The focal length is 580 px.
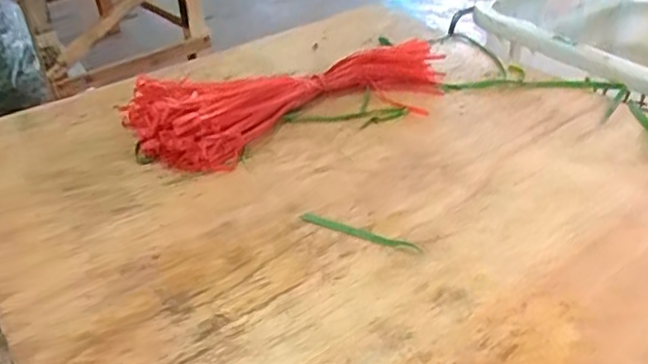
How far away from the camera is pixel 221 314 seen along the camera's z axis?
40.0 cm

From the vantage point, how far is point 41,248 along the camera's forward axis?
17.93 inches

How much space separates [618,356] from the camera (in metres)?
0.36

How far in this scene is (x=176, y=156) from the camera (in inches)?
20.71

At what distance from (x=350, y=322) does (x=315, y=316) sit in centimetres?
2.4

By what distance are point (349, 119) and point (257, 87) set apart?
0.10m

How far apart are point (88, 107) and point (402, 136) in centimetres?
31.5

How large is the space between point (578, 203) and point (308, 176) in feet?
0.76

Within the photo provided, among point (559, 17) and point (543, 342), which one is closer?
point (543, 342)

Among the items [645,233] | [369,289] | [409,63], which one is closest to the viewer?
[369,289]

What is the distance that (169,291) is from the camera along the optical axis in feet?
1.37

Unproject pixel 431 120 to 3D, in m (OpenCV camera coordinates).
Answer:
(0.110, -0.063, 0.595)

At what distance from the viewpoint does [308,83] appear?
0.61 m

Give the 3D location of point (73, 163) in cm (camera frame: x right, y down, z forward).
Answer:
(-22.8, -1.7, 53.0)

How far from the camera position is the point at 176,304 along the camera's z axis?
403 mm

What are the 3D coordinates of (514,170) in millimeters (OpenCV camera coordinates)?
(173, -10, 526)

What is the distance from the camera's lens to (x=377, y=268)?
429 millimetres

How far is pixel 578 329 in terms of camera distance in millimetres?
379

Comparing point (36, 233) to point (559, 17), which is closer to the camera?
point (36, 233)

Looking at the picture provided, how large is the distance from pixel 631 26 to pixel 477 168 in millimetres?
725

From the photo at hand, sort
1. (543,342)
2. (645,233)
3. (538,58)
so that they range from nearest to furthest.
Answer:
1. (543,342)
2. (645,233)
3. (538,58)

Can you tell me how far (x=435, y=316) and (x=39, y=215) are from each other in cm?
32.9
